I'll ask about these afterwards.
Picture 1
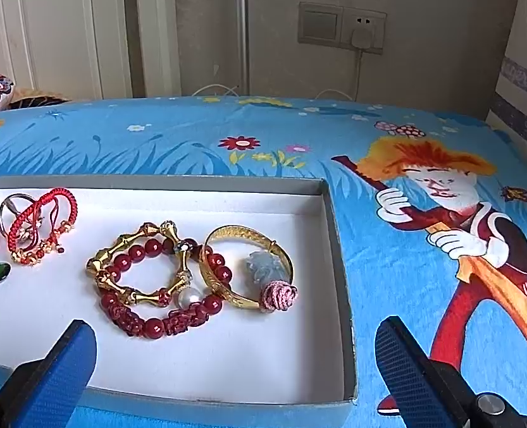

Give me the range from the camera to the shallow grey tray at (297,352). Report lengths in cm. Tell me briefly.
That's 19.7 centimetres.
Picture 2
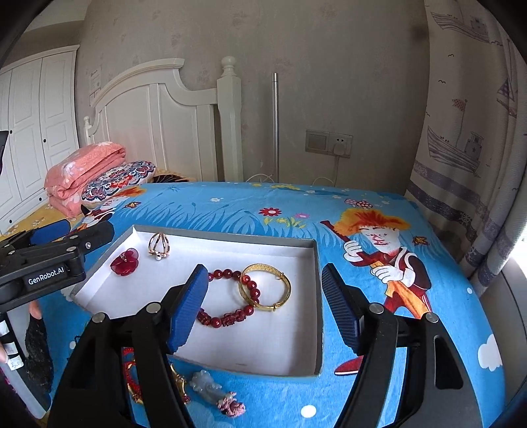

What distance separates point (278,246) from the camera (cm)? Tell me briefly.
I'd say 26.4 centimetres.
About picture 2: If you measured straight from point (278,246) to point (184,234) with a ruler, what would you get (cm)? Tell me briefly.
Approximately 13.6 centimetres.
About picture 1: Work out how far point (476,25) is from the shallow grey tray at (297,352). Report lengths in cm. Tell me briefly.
Roughly 75.2 centimetres.
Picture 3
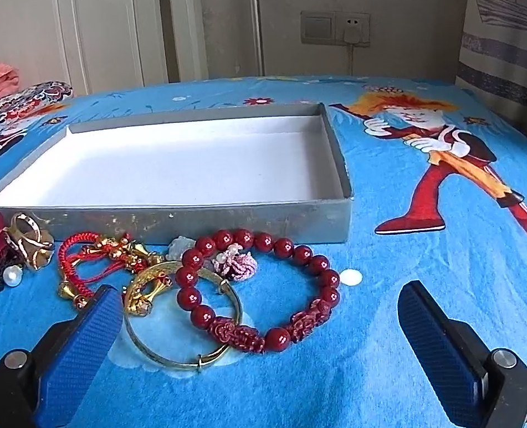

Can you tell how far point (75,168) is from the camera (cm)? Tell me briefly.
Approximately 31.0 centimetres.
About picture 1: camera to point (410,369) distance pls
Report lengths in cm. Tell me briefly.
Estimated at 8.8 centimetres.
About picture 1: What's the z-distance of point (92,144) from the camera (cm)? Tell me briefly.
It's 40.0 centimetres away.
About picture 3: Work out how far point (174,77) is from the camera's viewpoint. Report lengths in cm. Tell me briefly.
Depth: 90.1 centimetres.
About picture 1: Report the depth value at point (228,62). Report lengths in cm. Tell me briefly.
Maybe 81.0 centimetres.
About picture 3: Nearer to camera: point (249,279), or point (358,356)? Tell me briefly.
Pretty sure it's point (358,356).
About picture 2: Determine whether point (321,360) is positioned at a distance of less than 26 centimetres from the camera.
Yes.
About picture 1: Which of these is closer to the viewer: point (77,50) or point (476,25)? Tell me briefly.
It looks like point (476,25) is nearer.
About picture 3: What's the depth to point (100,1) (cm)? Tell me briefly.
About 79.0 centimetres.
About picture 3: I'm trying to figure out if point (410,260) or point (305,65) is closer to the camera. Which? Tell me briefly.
I'd say point (410,260).
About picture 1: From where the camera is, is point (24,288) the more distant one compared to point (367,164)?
No.
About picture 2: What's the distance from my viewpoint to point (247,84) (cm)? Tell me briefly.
Around 68.5 centimetres.
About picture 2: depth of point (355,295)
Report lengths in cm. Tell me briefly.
About 8.0 centimetres.
